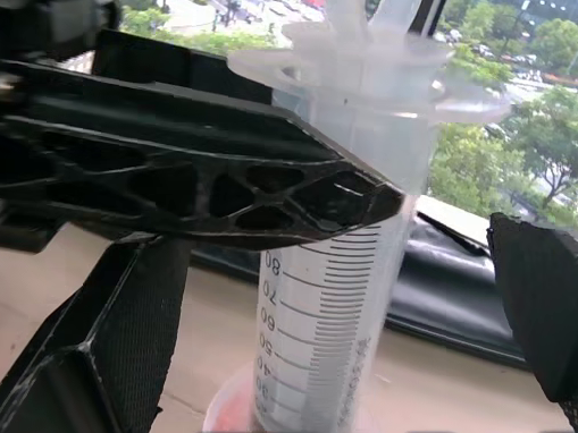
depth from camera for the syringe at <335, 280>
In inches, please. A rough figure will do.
approximately 4 in
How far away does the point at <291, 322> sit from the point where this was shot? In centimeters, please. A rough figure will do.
approximately 11 cm
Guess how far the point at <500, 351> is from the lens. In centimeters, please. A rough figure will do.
approximately 31 cm
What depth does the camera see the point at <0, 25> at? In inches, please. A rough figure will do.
approximately 3 in
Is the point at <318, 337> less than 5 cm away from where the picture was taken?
no
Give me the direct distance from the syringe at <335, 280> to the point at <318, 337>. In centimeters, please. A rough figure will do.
approximately 2 cm
